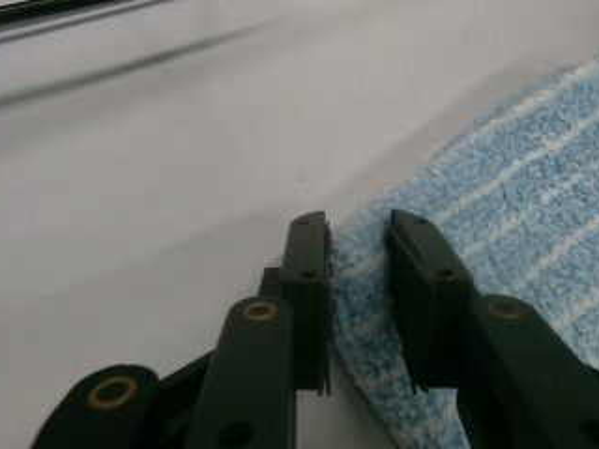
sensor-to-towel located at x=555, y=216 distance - 9.8 cm.
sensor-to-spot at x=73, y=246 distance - 10.3 cm.
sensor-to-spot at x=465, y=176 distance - 10.3 cm.
